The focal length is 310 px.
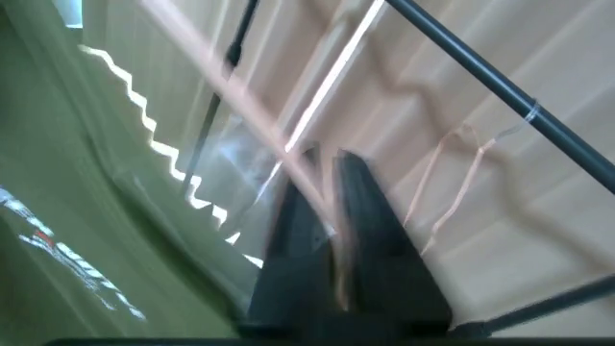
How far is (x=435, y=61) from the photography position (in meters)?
0.57

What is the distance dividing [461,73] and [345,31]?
0.814 feet

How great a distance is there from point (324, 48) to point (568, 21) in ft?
1.37

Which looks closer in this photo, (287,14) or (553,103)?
(553,103)

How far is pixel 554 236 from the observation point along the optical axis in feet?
1.83

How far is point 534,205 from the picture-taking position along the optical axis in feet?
1.85

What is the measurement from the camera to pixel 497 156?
0.58m

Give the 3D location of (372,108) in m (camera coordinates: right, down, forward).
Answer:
(0.144, -0.141, 0.683)

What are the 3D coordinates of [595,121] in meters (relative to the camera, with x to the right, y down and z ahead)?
(0.443, -0.078, 0.475)

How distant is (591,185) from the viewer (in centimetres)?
50.0

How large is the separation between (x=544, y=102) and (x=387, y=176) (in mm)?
329

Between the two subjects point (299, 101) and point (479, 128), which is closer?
point (479, 128)

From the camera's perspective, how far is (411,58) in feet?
1.93

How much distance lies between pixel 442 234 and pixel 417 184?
0.420 feet

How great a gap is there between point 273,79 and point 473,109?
1.571 feet

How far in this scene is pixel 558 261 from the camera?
22.62 inches

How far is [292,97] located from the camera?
796 mm

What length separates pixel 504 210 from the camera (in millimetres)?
602

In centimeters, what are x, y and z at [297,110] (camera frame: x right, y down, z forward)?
(-2.3, -16.1, 80.3)

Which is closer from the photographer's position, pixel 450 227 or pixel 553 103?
pixel 553 103
